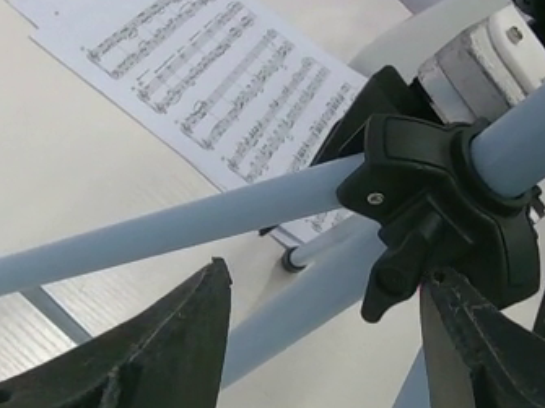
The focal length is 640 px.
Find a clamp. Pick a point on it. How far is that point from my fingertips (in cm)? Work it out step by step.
Where the fingertips would meet: at (328, 281), depth: about 14.9 cm
Clamp: at (436, 202), depth: about 16.5 cm
Forward = object depth - fingertip depth = 16.5 - 14.9 = 1.6 cm
Right of the fingertips: about 2.7 cm
Down from the fingertips: about -1.8 cm
Distance = sqrt(forward^2 + right^2 + down^2) = sqrt(1.6^2 + 2.7^2 + (-1.8)^2) = 3.6 cm
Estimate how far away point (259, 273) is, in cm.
46.8
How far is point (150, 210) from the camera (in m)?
0.441
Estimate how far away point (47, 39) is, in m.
0.460
